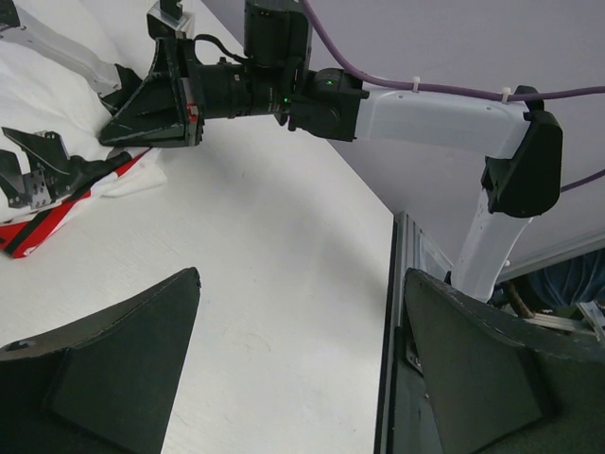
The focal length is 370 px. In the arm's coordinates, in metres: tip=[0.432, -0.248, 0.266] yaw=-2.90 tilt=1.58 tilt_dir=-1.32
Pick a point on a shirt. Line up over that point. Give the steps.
Shirt: at (61, 95)
Spot straight below the gripper: (79, 399)
Error right in the picture ~ -0.121 m
Error up in the picture ~ 0.223 m
Picture right, in the arm's axes = (cos(yaw), sin(yaw)) = (cos(-2.90), sin(-2.90)) = (-0.971, -0.239)
Picture up, in the arm's axes = (-sin(yaw), cos(yaw)) = (0.239, -0.971)
Move = error right * picture right + error up * picture up = -0.121 * (-0.971, -0.239) + 0.223 * (0.239, -0.971) = (0.171, -0.188) m
New position = tip + move = (0.432, -0.248) + (0.171, -0.188) = (0.603, -0.436) m
Length of the move = sqrt(0.171**2 + (-0.188)**2) = 0.254 m
Lined up to begin with (within 0.02 m)? 0.254 >= 0.02, so no
